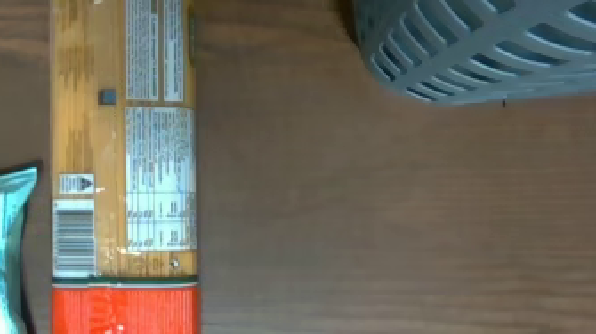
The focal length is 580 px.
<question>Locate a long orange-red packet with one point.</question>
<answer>[125, 144]</answer>
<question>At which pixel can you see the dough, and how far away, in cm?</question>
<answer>I'd need a view that shows the dough, and this one doesn't.</answer>
